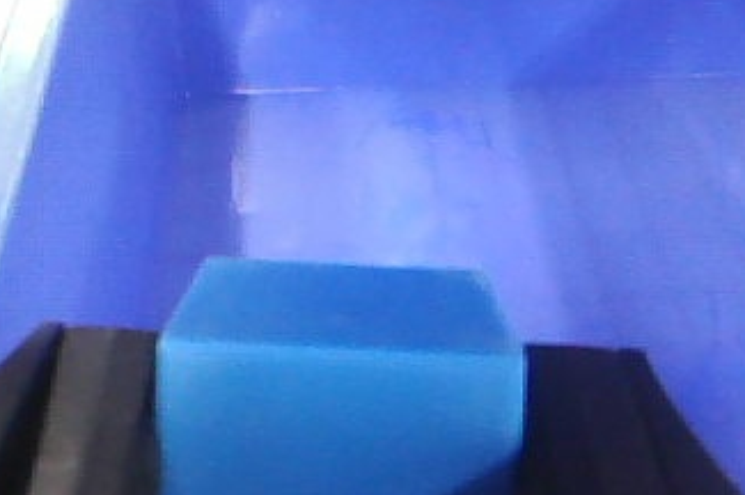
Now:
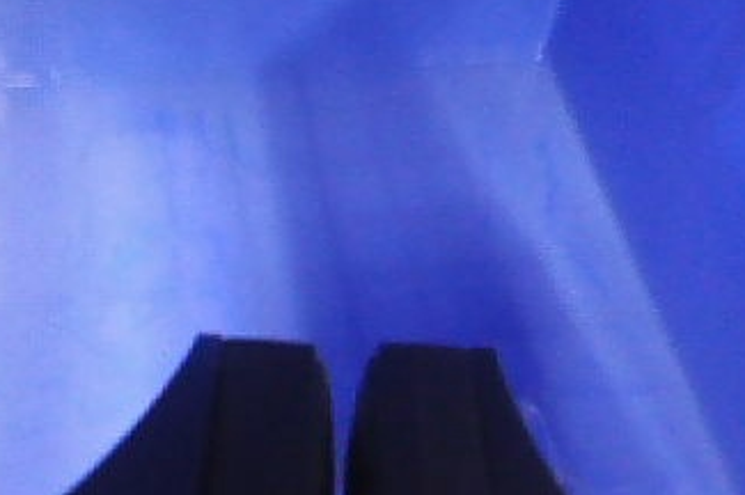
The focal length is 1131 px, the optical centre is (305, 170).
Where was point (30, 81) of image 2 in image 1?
[315, 87]
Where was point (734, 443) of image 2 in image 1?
out of view
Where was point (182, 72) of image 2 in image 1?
[443, 83]
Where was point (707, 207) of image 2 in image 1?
out of view
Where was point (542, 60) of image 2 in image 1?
out of view
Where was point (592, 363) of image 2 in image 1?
out of view
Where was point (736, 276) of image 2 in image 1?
out of view
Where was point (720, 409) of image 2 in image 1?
out of view
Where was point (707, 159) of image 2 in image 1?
out of view
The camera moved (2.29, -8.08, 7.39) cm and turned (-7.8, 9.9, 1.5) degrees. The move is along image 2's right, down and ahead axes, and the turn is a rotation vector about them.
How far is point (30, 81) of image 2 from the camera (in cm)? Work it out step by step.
Match in image 1: (315, 87)
Lens distortion: small
Without the rotation = (315, 87) rotated by (7.8, -9.9, -1.5) degrees = (112, -71)
Parallax in y = -71 - 81 = -152 px
Pixels from centre = -71 - 170 = -241 px
Depth = (focal length * move down - pixels from centre * move ahead) / parallax = (1131 * (-8.08) - (-241) * 7.39) / (-152) = (-9138.48 - (-1780.99)) / (-152) = -7357.49 / (-152) = 48.4 cm
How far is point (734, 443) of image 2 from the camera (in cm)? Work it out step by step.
Match in image 1: out of view, so can't triangulate
Estimated depth: about 38.7 cm
